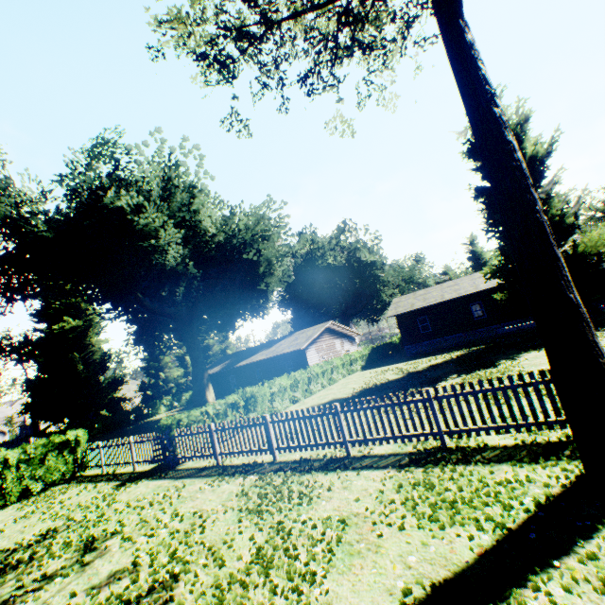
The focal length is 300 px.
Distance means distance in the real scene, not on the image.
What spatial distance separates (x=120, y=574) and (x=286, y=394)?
13355 mm

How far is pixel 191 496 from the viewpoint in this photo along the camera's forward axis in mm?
8219

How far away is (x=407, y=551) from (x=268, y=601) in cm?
194

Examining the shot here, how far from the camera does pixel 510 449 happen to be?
245 inches

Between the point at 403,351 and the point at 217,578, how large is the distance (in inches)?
1557

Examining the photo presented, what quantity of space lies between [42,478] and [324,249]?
1624 inches

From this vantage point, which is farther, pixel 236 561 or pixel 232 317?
pixel 232 317

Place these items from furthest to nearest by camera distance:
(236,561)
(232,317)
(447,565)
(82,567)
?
(232,317)
(82,567)
(236,561)
(447,565)

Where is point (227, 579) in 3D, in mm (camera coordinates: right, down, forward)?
(-1122, 4142, 4516)

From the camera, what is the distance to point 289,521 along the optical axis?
18.6 feet

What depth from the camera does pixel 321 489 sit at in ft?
21.5

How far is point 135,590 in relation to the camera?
481 cm

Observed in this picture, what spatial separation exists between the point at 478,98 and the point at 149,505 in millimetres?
12146

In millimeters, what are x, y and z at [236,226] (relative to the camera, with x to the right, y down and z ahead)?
(-5579, -6462, 25688)

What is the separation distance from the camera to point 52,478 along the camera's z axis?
44.8 ft

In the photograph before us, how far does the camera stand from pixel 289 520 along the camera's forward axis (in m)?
5.66

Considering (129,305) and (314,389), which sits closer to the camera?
(314,389)

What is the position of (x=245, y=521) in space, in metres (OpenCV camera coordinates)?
(-1.16, 4.43, 6.12)

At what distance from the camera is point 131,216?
22.6m

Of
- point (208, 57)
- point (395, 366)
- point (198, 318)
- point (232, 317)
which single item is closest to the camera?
point (208, 57)

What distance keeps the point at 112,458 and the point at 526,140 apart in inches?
1381

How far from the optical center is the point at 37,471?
13156 millimetres

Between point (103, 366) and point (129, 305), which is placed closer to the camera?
point (129, 305)
